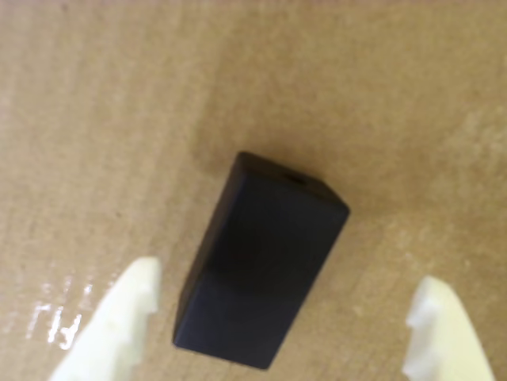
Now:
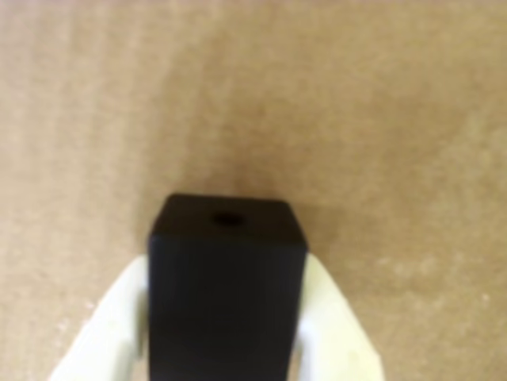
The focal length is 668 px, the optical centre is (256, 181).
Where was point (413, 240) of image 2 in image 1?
[417, 210]
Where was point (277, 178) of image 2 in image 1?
[319, 150]
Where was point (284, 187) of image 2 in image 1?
[323, 158]
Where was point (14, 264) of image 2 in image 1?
[96, 204]
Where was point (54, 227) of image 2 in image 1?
[135, 174]
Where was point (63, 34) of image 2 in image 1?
[171, 17]
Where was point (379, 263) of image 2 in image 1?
[388, 227]
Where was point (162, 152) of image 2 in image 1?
[232, 119]
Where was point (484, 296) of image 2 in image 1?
[465, 262]
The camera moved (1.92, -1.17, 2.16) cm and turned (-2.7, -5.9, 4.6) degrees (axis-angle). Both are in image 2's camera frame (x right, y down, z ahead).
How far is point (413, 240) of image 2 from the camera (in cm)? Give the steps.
Same point in image 1: (417, 210)
Lens distortion: small
With the camera's turn undone = (417, 210) rotated by (2.7, 5.9, -4.6) degrees = (492, 163)
Parallax in x = 492 − 413 = 79 px
Pixels from centre = 492 − 256 = 236 px
Depth = (focal length × move right − pixels from centre × move ahead) ÷ parallax = (668 × 1.92 − 236 × 2.16) ÷ 79 = (1282.56 − 509.76) ÷ 79 = 772.8 ÷ 79 = 9.8 cm
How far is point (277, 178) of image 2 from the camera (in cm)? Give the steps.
Same point in image 1: (319, 150)
Lens distortion: small
With the camera's turn undone = (319, 150) rotated by (2.7, 5.9, -4.6) degrees = (386, 110)
Parallax in x = 386 − 277 = 109 px
Pixels from centre = 386 − 256 = 130 px
Depth = (focal length × move right − pixels from centre × move ahead) ÷ parallax = (668 × 1.92 − 130 × 2.16) ÷ 109 = (1282.56 − 280.8) ÷ 109 = 1001.76 ÷ 109 = 9.2 cm
